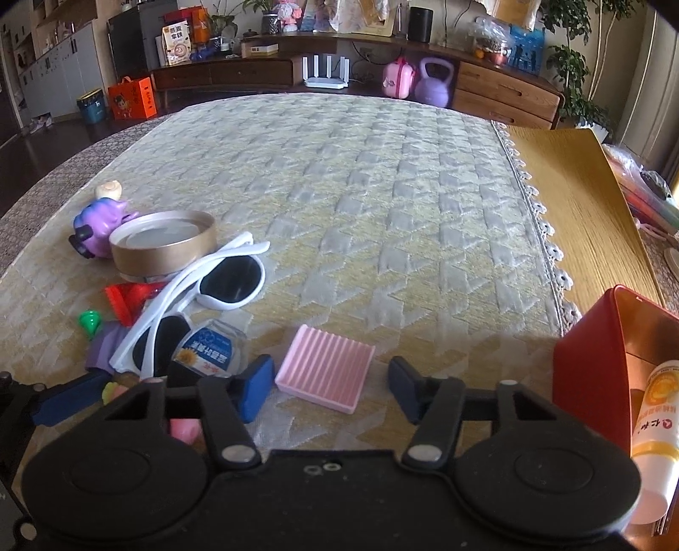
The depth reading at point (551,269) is 22.0 cm.
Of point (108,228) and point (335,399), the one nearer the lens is point (335,399).
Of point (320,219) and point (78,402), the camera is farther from point (320,219).
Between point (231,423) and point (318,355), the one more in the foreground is point (231,423).
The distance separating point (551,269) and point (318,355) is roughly 20.5 cm.
